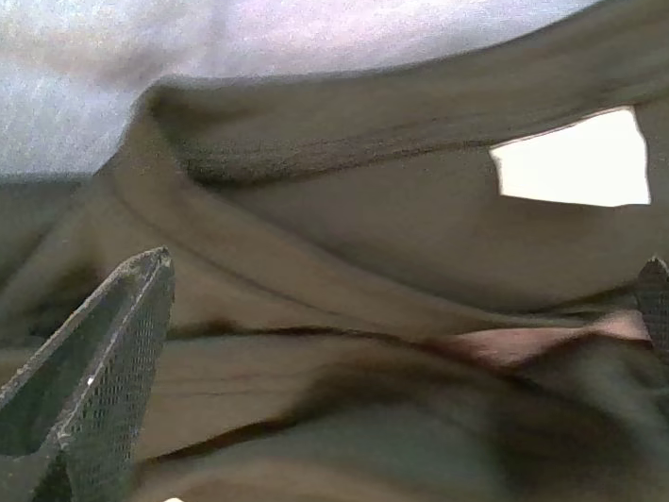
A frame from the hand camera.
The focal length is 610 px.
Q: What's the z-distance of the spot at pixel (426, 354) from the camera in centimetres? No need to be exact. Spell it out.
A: Seventeen centimetres.
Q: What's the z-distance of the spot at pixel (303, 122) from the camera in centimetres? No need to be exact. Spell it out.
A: Fifteen centimetres.
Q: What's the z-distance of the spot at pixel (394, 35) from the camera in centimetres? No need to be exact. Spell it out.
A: Fourteen centimetres.
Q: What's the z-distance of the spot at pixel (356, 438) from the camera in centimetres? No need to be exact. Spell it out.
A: Seventeen centimetres.
